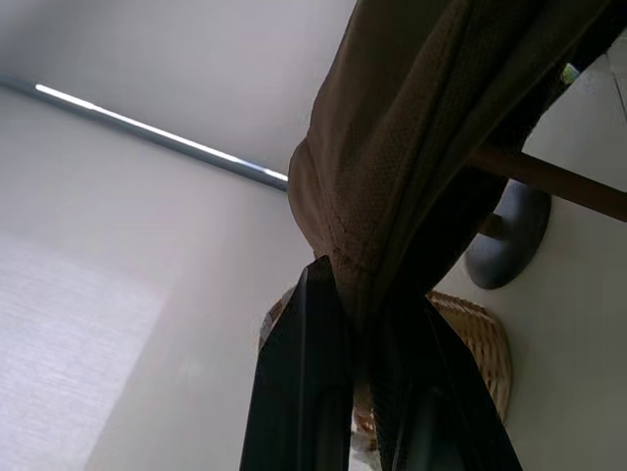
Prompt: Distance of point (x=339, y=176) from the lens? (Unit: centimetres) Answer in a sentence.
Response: From where the picture was taken, point (x=339, y=176) is about 7.8 cm away.

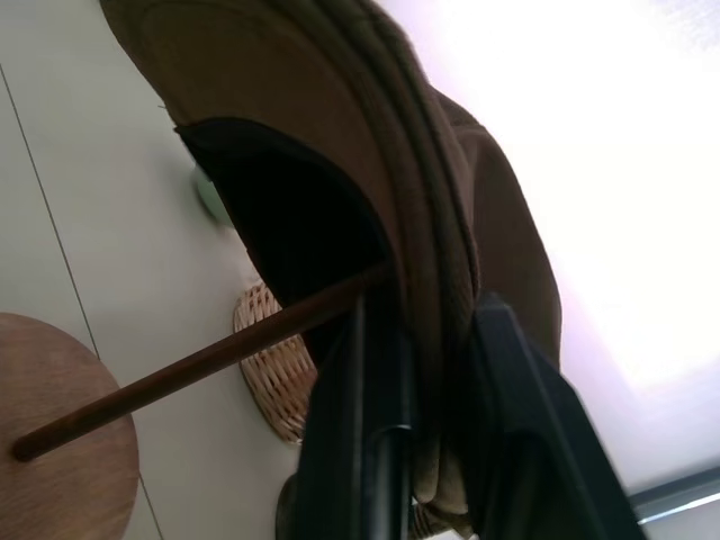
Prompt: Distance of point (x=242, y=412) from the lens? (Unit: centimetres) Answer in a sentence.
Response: From where the picture was taken, point (x=242, y=412) is about 41.9 cm away.

